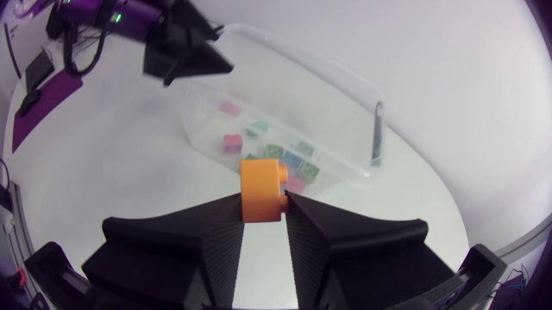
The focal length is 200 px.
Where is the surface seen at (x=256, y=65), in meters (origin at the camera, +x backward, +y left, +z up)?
(-0.333, 0.021, 0.143)

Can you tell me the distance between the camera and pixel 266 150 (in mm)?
231

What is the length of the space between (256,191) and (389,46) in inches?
20.40

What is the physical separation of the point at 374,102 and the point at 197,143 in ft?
0.957

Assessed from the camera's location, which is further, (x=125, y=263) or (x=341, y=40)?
(x=341, y=40)

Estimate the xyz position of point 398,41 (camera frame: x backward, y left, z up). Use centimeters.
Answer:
(-36.6, -32.9, 26.3)

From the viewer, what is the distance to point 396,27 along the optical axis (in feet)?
1.130

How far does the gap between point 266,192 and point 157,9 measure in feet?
0.576

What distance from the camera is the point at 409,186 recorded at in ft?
1.312

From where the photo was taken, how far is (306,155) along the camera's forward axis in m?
0.175

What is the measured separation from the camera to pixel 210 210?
0.071m

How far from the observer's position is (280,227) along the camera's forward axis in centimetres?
29.0

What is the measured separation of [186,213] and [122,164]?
32.2 cm

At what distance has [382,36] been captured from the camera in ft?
1.265

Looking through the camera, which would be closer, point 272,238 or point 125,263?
point 125,263

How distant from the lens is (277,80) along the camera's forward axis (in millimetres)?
337

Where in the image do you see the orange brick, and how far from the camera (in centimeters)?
(260, 189), 9.2 centimeters

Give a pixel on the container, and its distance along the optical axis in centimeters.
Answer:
[285, 96], 35.1 centimeters

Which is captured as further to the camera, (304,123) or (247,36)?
(304,123)
